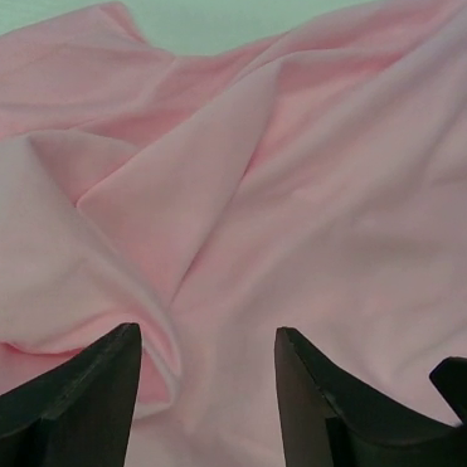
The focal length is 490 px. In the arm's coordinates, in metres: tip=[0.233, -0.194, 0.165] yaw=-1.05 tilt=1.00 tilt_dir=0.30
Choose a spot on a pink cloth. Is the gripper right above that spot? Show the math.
Pink cloth: pixel (365, 179)
Going straight down, the gripper lands at: (153, 331)
Error right in the image ≈ 0.152 m
Error up in the image ≈ 0.101 m
Image right, in the arm's axes = (cos(yaw), sin(yaw)) = (cos(-1.05), sin(-1.05)) = (0.498, -0.867)
Image up, in the arm's axes = (-sin(yaw), cos(yaw)) = (0.867, 0.498)
Move = error right · image right + error up · image up = 0.152 · (0.498, -0.867) + 0.101 · (0.867, 0.498) = (0.163, -0.081) m
Target = tip + move = (0.233, -0.194) + (0.163, -0.081) = (0.396, -0.275) m
Length of the move = √(0.163² + (-0.081)²) = 0.182 m
Lined up (within 0.02 m)? 0.182 ≥ 0.02, so no
